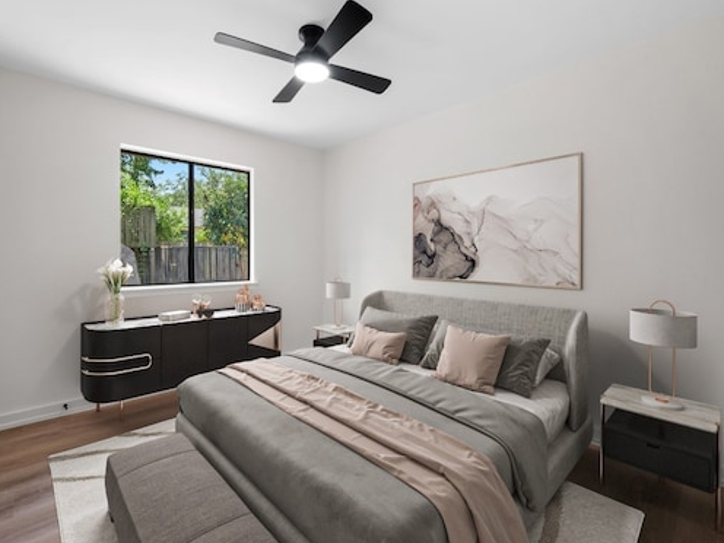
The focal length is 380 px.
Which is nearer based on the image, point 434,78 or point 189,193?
point 434,78

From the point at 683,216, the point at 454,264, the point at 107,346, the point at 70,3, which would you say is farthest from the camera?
the point at 454,264

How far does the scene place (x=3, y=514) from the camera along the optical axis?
2083mm

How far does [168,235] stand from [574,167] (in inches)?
154

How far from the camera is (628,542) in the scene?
6.64 feet

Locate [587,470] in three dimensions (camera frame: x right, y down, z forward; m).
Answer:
(1.50, 1.33, 2.72)

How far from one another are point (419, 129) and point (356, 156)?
39.1 inches

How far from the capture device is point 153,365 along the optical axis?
133 inches

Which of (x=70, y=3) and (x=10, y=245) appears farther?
(x=10, y=245)

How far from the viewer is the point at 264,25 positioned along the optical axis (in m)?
2.39

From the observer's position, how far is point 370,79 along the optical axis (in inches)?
95.2

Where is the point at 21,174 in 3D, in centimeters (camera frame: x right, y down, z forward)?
(-282, -81, 301)

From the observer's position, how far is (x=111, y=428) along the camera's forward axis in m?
3.10

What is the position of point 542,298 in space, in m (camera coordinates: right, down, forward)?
(1.47, 0.21, 3.25)

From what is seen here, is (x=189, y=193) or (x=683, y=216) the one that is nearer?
(x=683, y=216)

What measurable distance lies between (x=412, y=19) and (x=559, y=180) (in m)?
1.68

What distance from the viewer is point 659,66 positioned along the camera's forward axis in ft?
8.66

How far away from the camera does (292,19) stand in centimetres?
233

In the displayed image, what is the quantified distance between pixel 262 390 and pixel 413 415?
94 cm

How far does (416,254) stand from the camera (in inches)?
161

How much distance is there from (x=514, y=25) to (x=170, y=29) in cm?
223

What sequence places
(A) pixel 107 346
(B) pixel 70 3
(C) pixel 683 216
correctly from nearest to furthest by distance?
(B) pixel 70 3, (C) pixel 683 216, (A) pixel 107 346

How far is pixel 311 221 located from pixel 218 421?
337cm
